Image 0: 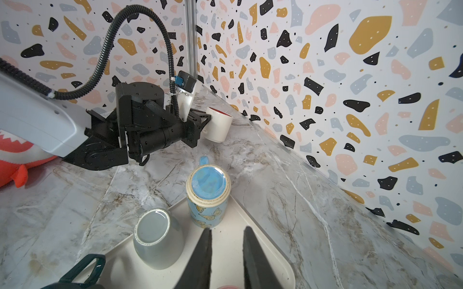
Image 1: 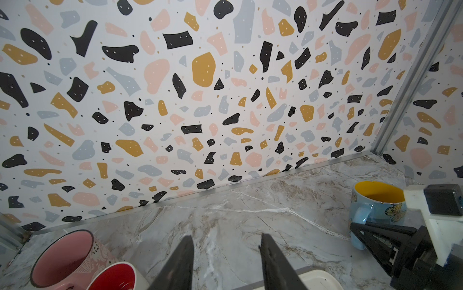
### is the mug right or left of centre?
right

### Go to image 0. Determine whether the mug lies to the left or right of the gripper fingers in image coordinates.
left

